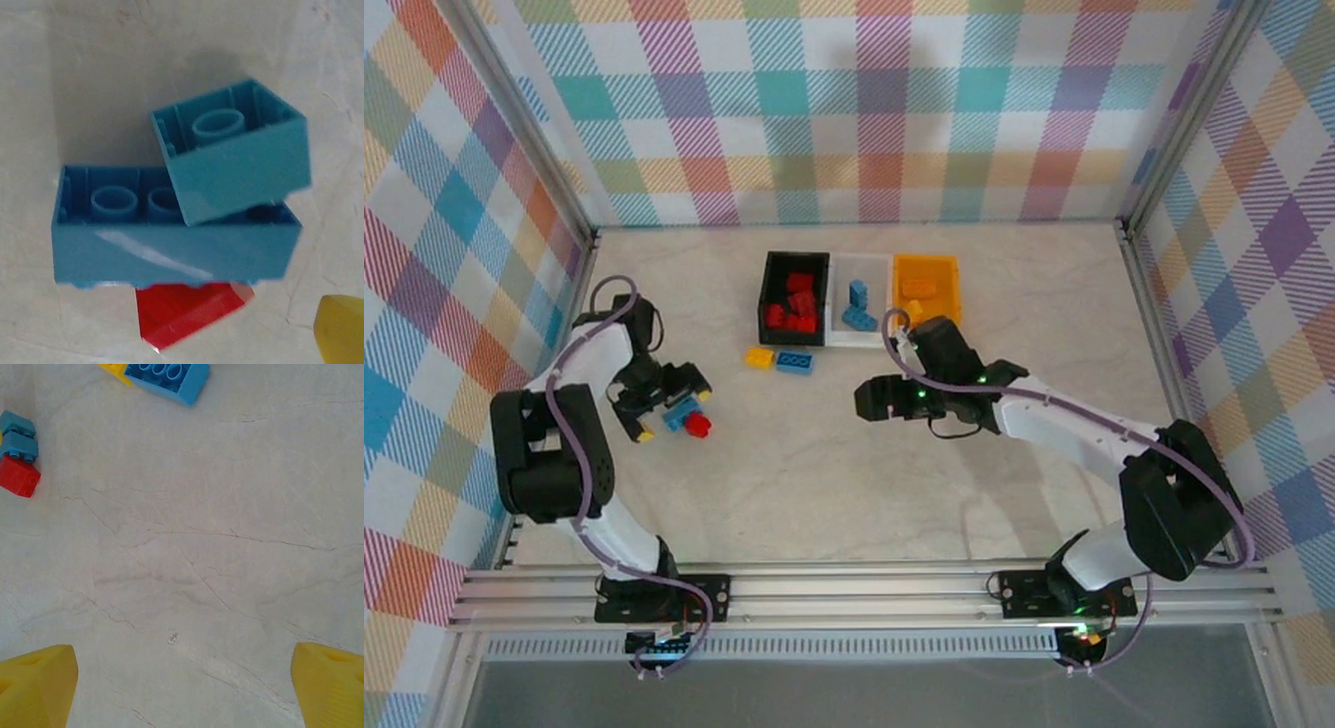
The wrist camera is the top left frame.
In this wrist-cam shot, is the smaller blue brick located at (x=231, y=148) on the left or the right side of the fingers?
Right!

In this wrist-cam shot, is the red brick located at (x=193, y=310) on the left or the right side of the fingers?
Right!

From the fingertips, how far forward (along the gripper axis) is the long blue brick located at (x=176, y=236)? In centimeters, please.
The long blue brick located at (x=176, y=236): 0.6 cm.

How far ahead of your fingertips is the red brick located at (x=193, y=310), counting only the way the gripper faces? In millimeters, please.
About 10 mm, forward only.

